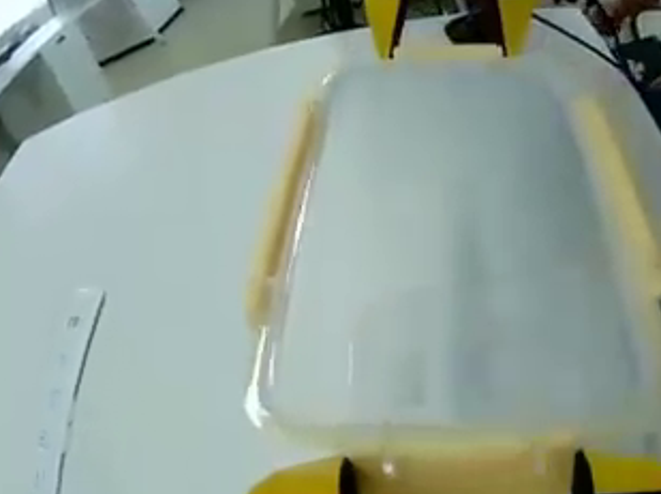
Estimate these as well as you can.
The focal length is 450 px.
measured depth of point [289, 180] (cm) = 19
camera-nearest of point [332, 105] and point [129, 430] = point [332, 105]
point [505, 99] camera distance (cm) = 20
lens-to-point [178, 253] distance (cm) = 43
